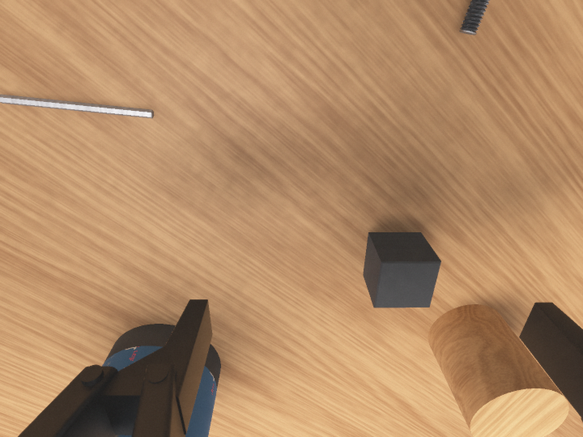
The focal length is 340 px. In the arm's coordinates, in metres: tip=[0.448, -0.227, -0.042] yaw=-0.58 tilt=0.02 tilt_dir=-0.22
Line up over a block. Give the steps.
Block: at (400, 269)
Where the gripper would land: (342, 230)
Gap right in the picture ≈ 0.021 m
Gap up in the picture ≈ -0.004 m
Picture right, in the arm's axes = (cos(yaw), sin(yaw)) = (cos(-0.58), sin(-0.58)) = (0.836, -0.548)
Picture up, in the arm's axes = (-sin(yaw), cos(yaw)) = (0.548, 0.836)
Move = gap right * picture right + gap up * picture up = 0.021 * (0.836, -0.548) + (-0.004) * (0.548, 0.836) = (0.015, -0.015) m
Goal = tip + move = (0.448, -0.227) + (0.015, -0.015) = (0.463, -0.242) m
Length of the move = sqrt(0.015^2 + (-0.015)^2) = 0.021 m
Lined up before moving (within 0.02 m)? 0.021 >= 0.02, so no
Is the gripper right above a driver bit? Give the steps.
Driver bit: at (76, 106)
Where the gripper would land: (342, 230)
Gap right in the picture ≈ -0.106 m
Gap up in the picture ≈ 0.055 m
Picture right, in the arm's axes = (cos(yaw), sin(yaw)) = (cos(-0.58), sin(-0.58)) = (0.836, -0.548)
Picture up, in the arm's axes = (-sin(yaw), cos(yaw)) = (0.548, 0.836)
Move = gap right * picture right + gap up * picture up = -0.106 * (0.836, -0.548) + 0.055 * (0.548, 0.836) = (-0.058, 0.104) m
Goal = tip + move = (0.448, -0.227) + (-0.058, 0.104) = (0.390, -0.123) m
Length of the move = sqrt((-0.058)^2 + 0.104^2) = 0.119 m
Lined up (within 0.02 m)? 0.119 >= 0.02, so no
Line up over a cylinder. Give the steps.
Cylinder: at (495, 375)
Where the gripper would land: (342, 230)
Gap right in the picture ≈ 0.064 m
Gap up in the picture ≈ -0.048 m
Picture right, in the arm's axes = (cos(yaw), sin(yaw)) = (cos(-0.58), sin(-0.58)) = (0.836, -0.548)
Picture up, in the arm's axes = (-sin(yaw), cos(yaw)) = (0.548, 0.836)
Move = gap right * picture right + gap up * picture up = 0.064 * (0.836, -0.548) + (-0.048) * (0.548, 0.836) = (0.027, -0.075) m
Goal = tip + move = (0.448, -0.227) + (0.027, -0.075) = (0.475, -0.302) m
Length of the move = sqrt(0.027^2 + (-0.075)^2) = 0.080 m
Lined up before moving (within 0.02 m)? 0.080 >= 0.02, so no
